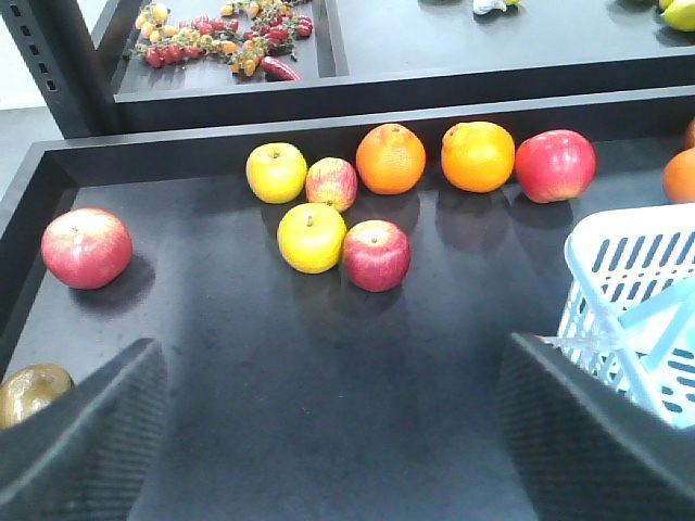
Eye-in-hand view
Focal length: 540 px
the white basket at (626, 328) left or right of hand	right
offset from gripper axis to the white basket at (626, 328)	right by 8 in; down by 5 in
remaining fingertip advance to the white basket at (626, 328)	9 in
